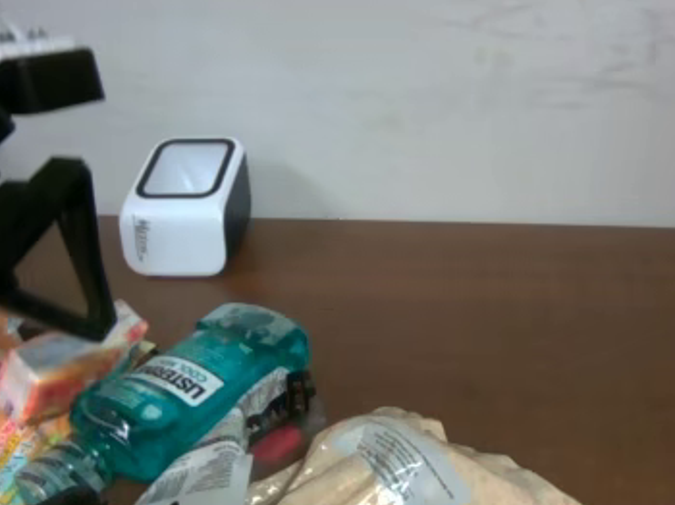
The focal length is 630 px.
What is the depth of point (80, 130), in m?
0.626
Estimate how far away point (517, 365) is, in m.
0.418
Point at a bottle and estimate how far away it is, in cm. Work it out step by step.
Location: (145, 413)
Edges: (21, 496), (296, 324)
Span in pixels = √((296 - 21)² + (496 - 324)²) = 324 px
Physical span ≈ 17.1 cm
Depth = focal length × physical span / span in pixels = 630 × 17.1 / 324 = 33.2 cm
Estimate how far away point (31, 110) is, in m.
0.269
